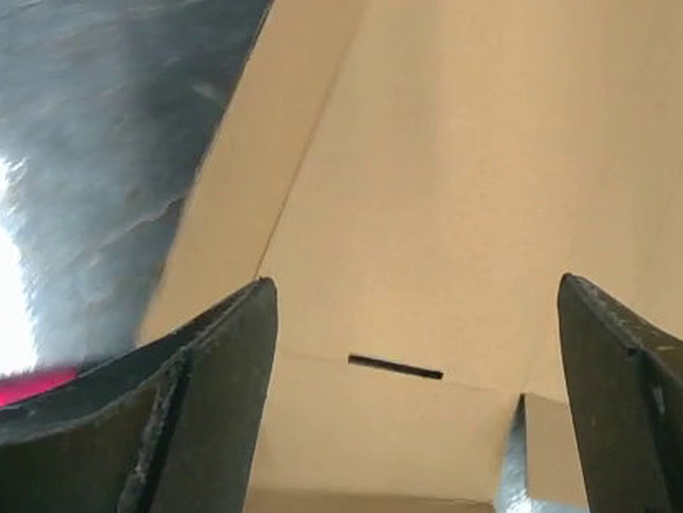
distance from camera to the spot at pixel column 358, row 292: 316 mm
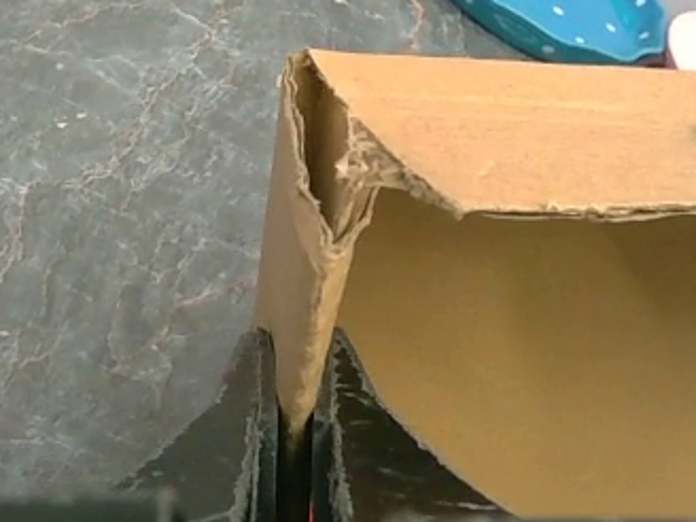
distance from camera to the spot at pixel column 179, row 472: 85 mm
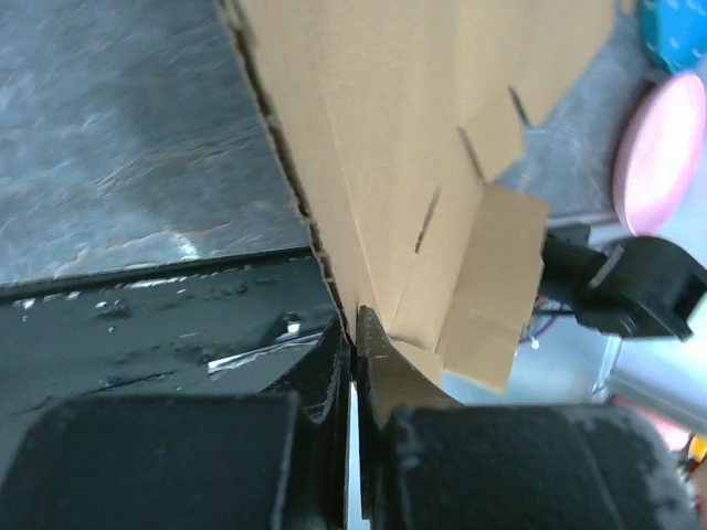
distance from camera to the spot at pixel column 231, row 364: 288 mm
